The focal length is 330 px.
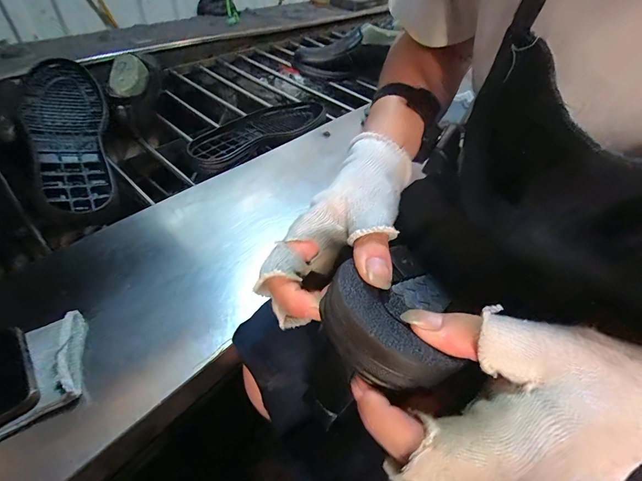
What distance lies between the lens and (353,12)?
122.9 cm

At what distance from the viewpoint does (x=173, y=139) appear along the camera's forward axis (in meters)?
0.861

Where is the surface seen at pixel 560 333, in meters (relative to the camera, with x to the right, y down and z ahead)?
(0.119, 0.046, 0.162)

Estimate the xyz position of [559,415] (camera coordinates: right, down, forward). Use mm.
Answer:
(108, 79, 148)

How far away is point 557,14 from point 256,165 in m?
0.387

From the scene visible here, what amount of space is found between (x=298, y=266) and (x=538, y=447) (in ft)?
0.509

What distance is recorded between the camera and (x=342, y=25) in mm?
1202

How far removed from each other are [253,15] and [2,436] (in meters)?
1.304

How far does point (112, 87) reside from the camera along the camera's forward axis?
51.5 cm

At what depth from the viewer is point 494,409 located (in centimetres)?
15.7

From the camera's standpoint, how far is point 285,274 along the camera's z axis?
20.6 centimetres

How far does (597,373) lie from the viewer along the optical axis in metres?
0.152

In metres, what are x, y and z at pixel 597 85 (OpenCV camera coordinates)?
(0.159, -0.090, 0.188)

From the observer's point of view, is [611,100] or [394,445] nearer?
[394,445]

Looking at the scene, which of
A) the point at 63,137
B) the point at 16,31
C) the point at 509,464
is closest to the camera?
the point at 509,464

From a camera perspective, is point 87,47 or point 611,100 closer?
point 611,100

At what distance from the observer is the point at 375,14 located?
1.273 m

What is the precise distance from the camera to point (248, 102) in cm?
104.7

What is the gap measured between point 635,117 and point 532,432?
17.3cm

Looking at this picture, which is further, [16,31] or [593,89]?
[16,31]

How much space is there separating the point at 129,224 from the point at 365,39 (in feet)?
2.275

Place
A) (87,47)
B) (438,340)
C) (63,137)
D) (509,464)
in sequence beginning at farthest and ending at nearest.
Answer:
(87,47), (63,137), (438,340), (509,464)

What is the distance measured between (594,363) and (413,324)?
0.271 feet
